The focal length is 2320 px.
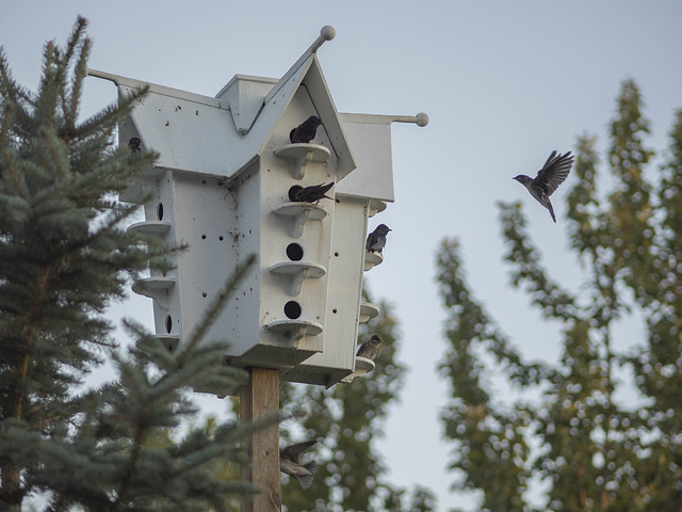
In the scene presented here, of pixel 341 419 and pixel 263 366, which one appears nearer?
pixel 263 366

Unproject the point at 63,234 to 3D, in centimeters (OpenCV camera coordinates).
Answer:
(-102, -8, 852)

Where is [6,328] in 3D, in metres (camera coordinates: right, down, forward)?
(-1.23, 0.26, 8.55)

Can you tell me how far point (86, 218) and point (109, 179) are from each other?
0.70 feet

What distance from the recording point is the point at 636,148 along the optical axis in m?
25.9

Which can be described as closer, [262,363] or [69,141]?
[69,141]

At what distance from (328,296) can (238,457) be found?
5734 mm

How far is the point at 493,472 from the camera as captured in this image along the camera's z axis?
23625 millimetres

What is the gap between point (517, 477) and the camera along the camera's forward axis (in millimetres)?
23375

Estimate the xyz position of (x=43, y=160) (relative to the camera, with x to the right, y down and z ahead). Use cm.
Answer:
(-112, -36, 874)

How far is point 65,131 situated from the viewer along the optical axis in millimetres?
9242

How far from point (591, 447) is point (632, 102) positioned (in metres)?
5.11

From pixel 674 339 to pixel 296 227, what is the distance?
11.5m

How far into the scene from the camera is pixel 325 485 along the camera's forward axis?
2808cm

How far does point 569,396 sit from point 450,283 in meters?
3.35

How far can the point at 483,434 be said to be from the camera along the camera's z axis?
2384 centimetres

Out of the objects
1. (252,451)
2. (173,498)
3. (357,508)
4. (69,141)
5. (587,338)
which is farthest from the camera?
(357,508)

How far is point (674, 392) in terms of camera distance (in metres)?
23.1

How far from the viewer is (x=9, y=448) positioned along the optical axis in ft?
25.0

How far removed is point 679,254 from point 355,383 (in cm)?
636

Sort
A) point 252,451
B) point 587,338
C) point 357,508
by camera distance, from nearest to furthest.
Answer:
point 252,451
point 587,338
point 357,508

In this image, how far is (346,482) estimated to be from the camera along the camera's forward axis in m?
28.1
